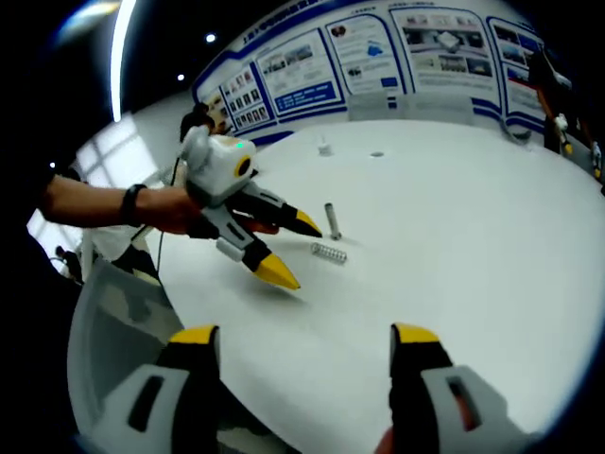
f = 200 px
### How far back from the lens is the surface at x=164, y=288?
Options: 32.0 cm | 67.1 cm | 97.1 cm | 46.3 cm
32.0 cm

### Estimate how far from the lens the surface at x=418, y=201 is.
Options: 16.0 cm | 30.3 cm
30.3 cm

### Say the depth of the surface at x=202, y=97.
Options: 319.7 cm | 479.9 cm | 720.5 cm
319.7 cm

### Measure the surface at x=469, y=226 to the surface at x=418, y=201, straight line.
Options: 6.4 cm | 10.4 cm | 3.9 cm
10.4 cm

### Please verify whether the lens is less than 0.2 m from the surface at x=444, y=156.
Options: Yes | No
No

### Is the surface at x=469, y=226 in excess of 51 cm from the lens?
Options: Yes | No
No

